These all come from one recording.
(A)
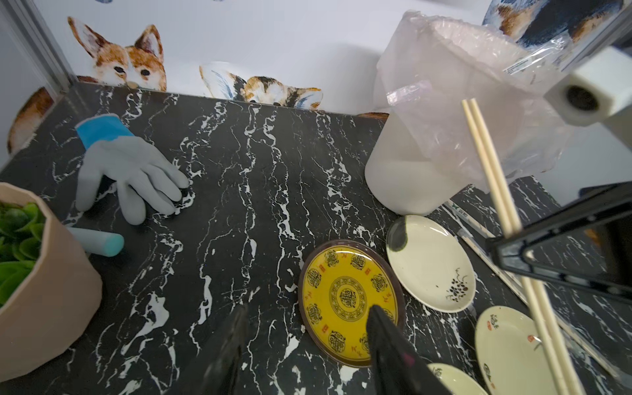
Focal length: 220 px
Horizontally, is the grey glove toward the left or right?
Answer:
Left.
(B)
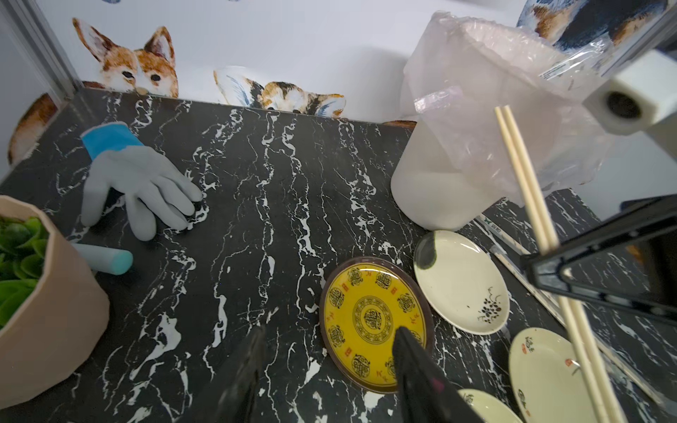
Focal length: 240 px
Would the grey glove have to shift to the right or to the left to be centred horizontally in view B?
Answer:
Right.
